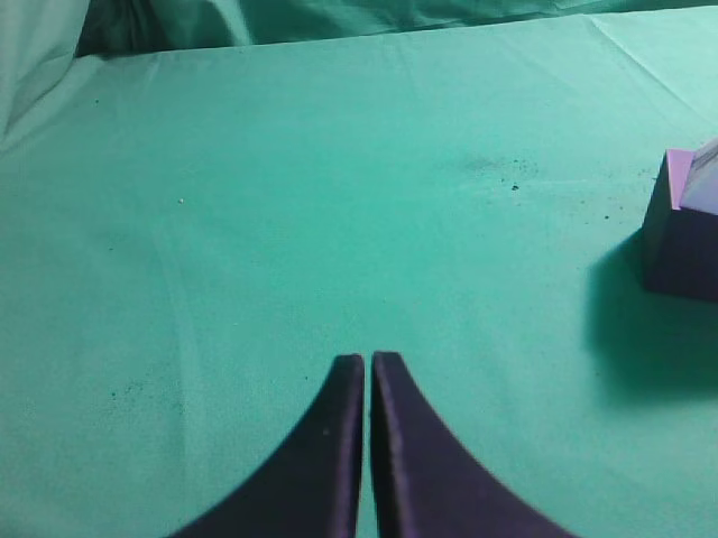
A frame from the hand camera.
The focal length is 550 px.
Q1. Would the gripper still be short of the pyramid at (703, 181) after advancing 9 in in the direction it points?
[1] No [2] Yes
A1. [1] No

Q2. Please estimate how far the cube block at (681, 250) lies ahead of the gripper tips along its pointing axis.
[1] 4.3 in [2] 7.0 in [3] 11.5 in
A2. [2] 7.0 in

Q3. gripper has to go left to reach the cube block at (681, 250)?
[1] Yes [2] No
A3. [2] No

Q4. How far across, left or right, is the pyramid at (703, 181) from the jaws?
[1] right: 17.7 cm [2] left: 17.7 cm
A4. [1] right: 17.7 cm

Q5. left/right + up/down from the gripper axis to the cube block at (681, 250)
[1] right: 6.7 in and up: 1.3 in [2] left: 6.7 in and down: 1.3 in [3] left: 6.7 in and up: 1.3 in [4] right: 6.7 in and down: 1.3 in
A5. [4] right: 6.7 in and down: 1.3 in

